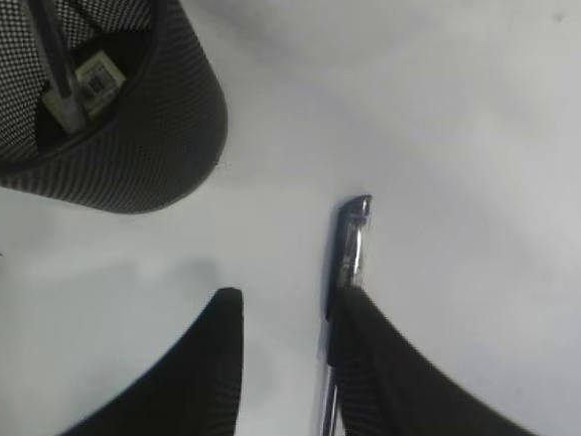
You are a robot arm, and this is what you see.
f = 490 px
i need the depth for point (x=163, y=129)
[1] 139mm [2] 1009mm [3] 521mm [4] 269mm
1
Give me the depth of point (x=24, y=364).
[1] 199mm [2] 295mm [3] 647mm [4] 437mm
1
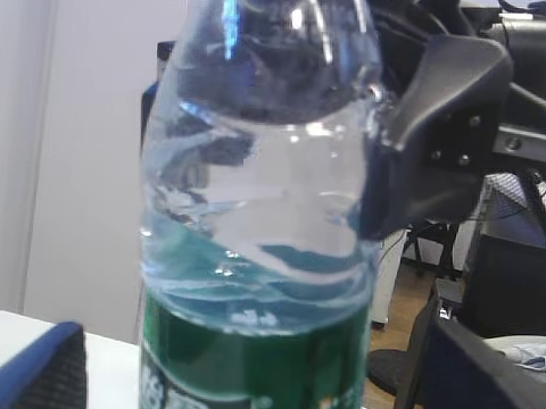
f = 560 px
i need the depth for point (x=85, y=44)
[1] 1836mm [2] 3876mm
1
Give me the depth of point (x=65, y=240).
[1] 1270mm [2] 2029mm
2
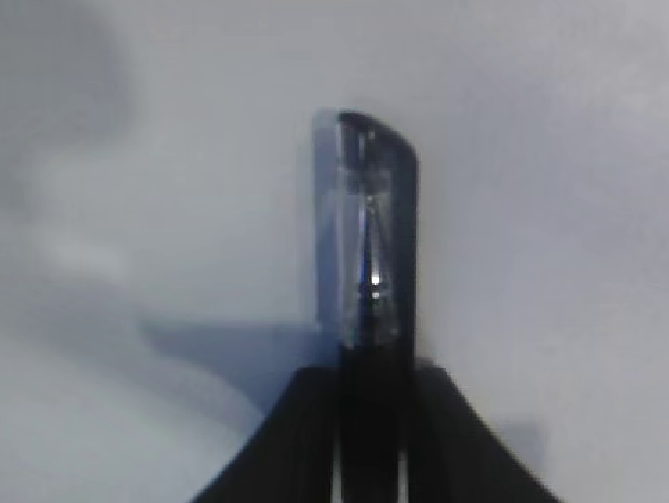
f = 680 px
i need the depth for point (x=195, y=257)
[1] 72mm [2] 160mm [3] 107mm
3
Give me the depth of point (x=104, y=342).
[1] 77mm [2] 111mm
2
